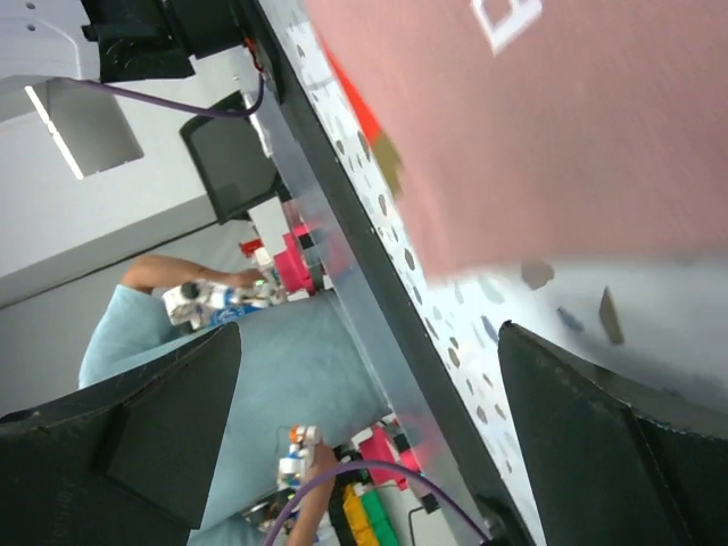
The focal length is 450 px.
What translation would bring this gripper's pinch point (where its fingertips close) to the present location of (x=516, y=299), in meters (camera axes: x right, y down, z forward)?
(0.056, -0.010, 0.021)

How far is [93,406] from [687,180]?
4.56 inches

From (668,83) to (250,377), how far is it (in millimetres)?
963

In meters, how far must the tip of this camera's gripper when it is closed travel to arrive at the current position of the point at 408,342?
0.255

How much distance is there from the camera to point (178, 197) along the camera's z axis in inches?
119.81

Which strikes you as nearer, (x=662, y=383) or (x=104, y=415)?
(x=104, y=415)

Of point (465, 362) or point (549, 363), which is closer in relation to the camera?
point (549, 363)

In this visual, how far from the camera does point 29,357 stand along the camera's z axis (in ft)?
11.257

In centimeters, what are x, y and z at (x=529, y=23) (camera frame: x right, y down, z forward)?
(3.6, -5.9, 10.2)

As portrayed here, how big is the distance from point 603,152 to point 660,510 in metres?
0.071

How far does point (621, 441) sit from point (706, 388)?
0.039 metres

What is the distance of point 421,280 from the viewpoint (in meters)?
0.289

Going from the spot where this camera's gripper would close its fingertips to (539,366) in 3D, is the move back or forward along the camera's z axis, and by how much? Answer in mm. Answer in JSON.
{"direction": "back", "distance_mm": 35}

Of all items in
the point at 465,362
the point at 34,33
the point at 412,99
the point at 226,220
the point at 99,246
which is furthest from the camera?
the point at 99,246

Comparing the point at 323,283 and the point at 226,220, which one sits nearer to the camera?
the point at 323,283

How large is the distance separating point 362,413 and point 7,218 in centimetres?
304.6

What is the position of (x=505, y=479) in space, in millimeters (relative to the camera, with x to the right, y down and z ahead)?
(91, 136, 304)

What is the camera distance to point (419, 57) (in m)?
0.160

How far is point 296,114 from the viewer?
17.37 inches

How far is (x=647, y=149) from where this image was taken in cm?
8.7

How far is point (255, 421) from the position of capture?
94.3 centimetres

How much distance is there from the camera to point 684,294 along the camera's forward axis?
0.308 ft

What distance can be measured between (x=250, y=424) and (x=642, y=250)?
95.1 centimetres

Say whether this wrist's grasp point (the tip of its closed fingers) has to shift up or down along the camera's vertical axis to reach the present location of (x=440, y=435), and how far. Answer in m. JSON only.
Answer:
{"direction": "down", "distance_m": 0.135}

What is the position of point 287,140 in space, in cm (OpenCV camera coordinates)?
(-10.9, -17.8, 56.9)

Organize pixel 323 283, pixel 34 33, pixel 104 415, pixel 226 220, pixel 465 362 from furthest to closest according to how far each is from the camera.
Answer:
1. pixel 226 220
2. pixel 323 283
3. pixel 34 33
4. pixel 465 362
5. pixel 104 415

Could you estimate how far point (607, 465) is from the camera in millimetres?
81
